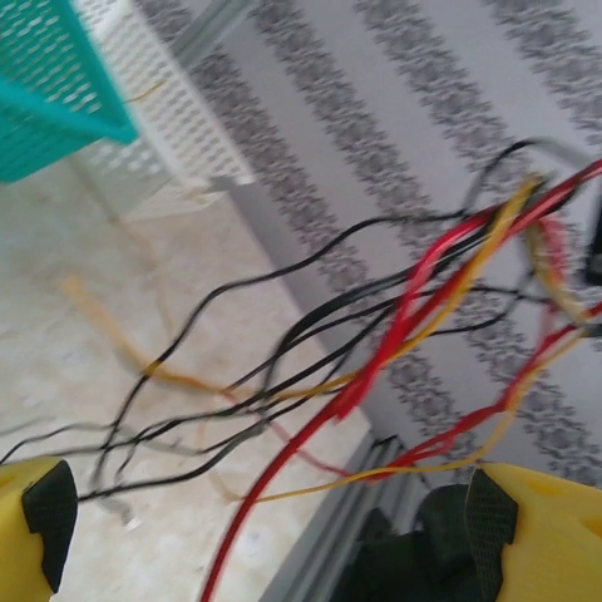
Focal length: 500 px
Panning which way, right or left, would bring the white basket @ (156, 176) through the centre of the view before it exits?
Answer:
left
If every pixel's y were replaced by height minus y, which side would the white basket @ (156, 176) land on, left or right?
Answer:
left
